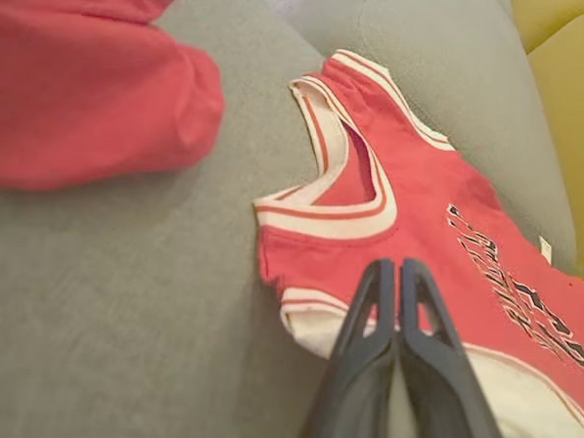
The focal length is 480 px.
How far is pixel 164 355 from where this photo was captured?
7.47 inches

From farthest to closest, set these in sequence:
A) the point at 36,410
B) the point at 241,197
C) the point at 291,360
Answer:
1. the point at 241,197
2. the point at 291,360
3. the point at 36,410

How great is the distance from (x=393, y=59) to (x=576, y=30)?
111.4 cm

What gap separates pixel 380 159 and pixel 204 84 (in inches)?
5.59

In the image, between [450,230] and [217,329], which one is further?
[450,230]

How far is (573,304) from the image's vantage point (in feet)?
1.270

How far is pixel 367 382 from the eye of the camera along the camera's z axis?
7.2cm

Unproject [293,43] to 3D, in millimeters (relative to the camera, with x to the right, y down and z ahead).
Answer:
(3, -139, 390)

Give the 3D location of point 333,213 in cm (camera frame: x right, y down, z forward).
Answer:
(2.3, -0.3, 26.6)

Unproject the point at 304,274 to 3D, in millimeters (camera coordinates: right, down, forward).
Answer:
(7, 27, 234)

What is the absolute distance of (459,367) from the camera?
0.070 m

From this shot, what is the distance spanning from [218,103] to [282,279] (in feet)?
0.294

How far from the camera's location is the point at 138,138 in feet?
0.639

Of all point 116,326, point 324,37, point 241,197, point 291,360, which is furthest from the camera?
point 324,37

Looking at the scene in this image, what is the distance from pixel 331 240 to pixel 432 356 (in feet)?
0.587

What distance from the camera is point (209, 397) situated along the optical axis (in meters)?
0.191

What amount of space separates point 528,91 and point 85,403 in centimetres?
110.6

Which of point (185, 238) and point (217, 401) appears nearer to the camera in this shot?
point (217, 401)

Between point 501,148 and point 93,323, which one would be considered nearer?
point 93,323

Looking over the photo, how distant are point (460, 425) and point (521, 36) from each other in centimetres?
184.9

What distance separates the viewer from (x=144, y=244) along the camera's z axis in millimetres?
207

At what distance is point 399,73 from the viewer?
594 millimetres

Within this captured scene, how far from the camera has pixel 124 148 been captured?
19.3 cm
